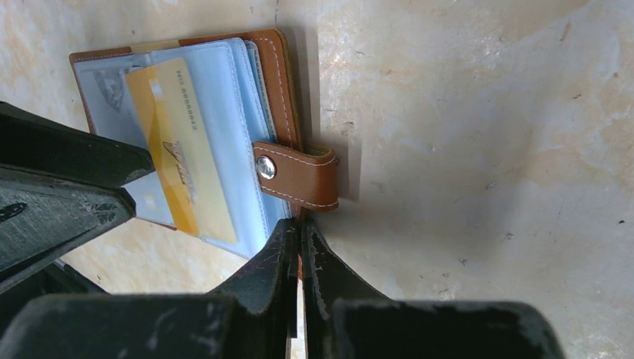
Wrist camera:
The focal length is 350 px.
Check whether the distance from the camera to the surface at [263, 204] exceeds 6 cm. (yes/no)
yes
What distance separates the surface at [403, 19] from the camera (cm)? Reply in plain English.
The surface at [403, 19] lies at roughly 10.2 cm from the camera.
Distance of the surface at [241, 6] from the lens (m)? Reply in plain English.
From the lens, the surface at [241, 6] is about 0.131 m away.
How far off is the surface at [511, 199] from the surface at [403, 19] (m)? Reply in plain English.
The distance separating the surface at [403, 19] and the surface at [511, 199] is roughly 0.061 m.
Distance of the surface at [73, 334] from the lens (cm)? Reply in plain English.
Looking through the camera, the surface at [73, 334] is about 3.1 cm away.
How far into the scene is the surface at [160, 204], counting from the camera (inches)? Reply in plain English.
The z-distance from the camera to the surface at [160, 204] is 7.4 in.
